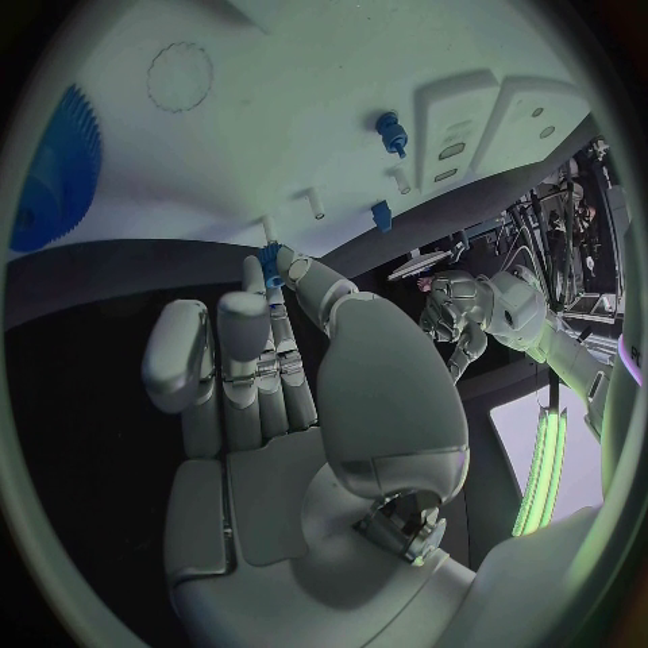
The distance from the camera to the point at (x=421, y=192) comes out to 16 centimetres.
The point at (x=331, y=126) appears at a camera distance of 7 centimetres.
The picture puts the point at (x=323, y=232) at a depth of 21 centimetres.
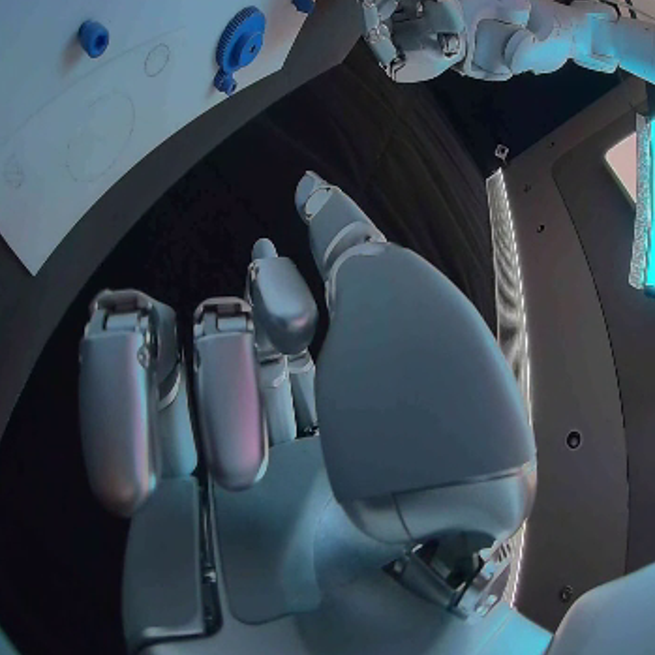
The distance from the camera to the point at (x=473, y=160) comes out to 235 centimetres.
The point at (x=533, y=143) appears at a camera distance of 203 centimetres.
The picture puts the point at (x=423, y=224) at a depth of 121 centimetres.
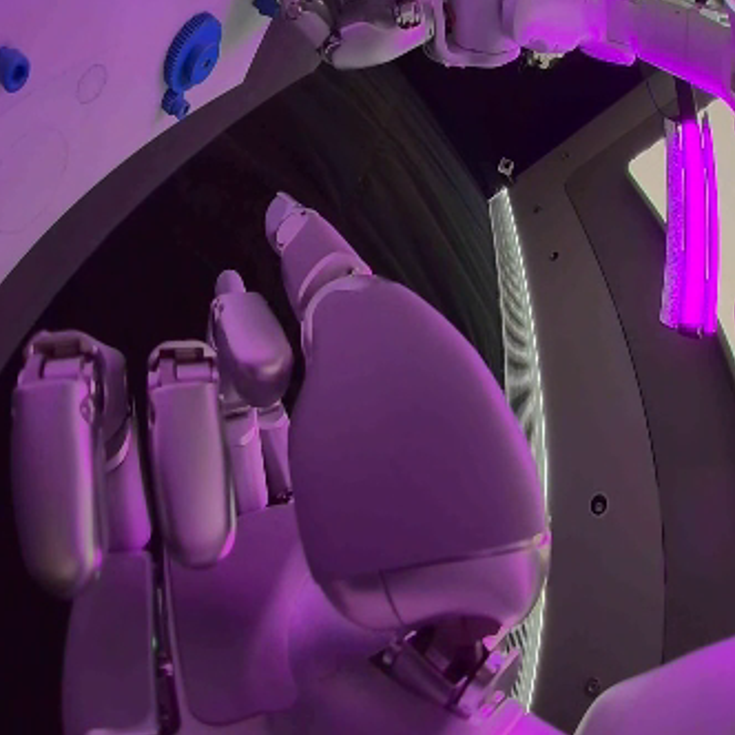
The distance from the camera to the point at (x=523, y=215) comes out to 244 centimetres.
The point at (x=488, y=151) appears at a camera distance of 255 centimetres.
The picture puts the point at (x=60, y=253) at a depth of 16 centimetres.
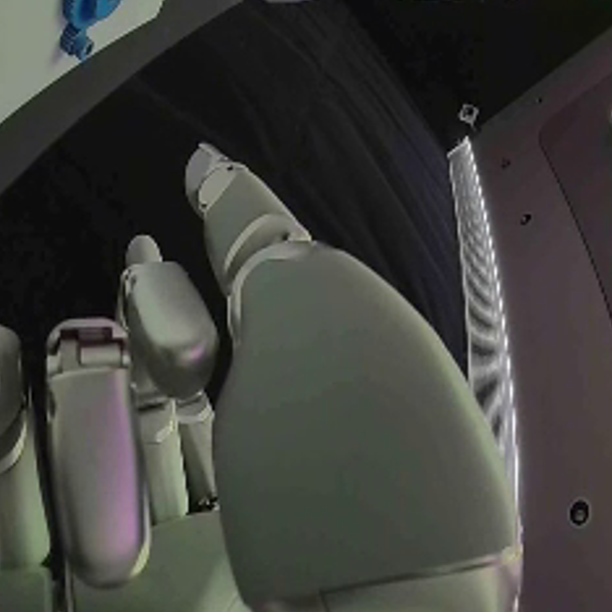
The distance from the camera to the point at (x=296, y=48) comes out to 142 centimetres.
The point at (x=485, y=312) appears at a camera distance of 193 centimetres.
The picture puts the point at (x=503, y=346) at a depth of 175 centimetres.
